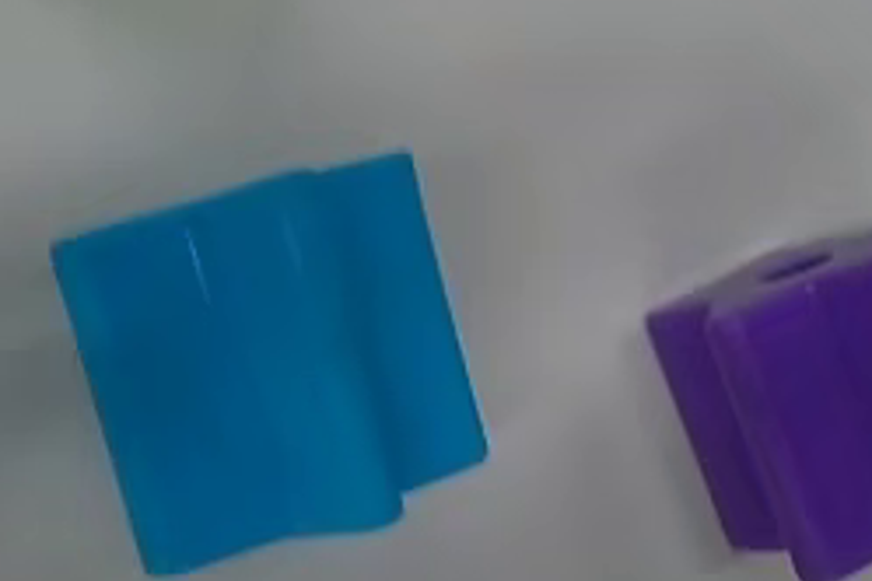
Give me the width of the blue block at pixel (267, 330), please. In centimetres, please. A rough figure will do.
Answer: 3 cm
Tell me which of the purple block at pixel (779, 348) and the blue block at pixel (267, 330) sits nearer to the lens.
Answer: the blue block
